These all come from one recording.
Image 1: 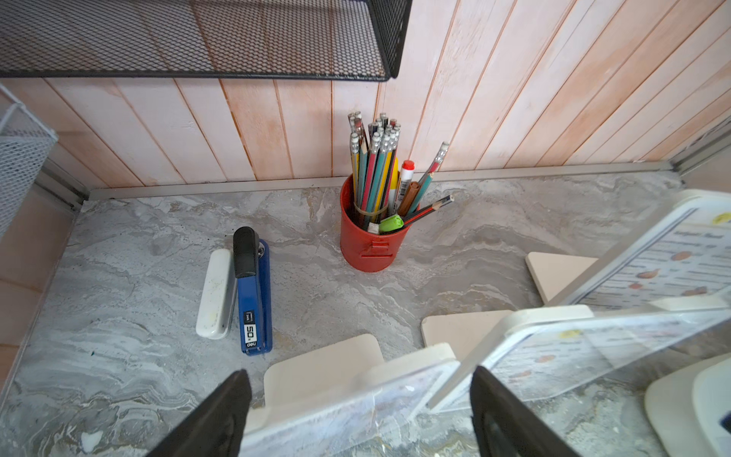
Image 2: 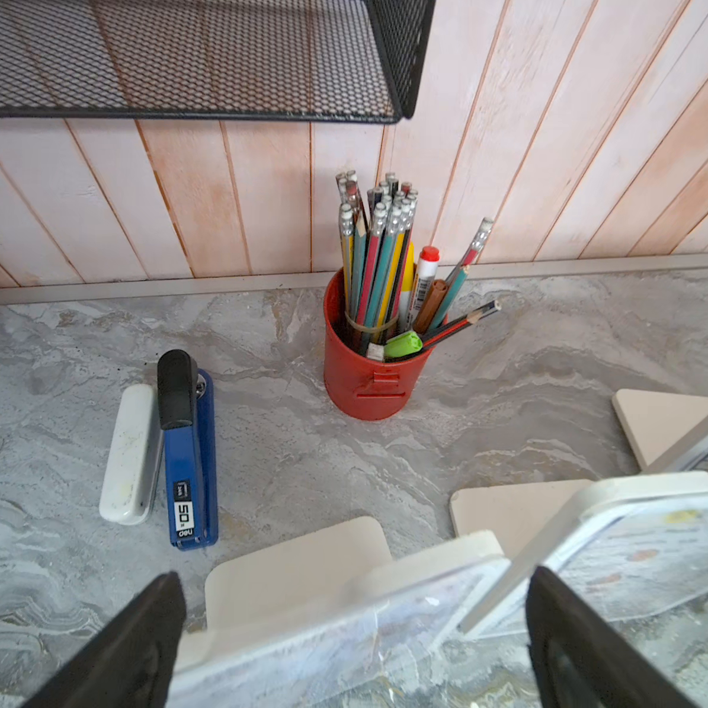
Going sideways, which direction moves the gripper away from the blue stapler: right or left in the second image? right
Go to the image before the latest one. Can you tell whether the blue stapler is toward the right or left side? left
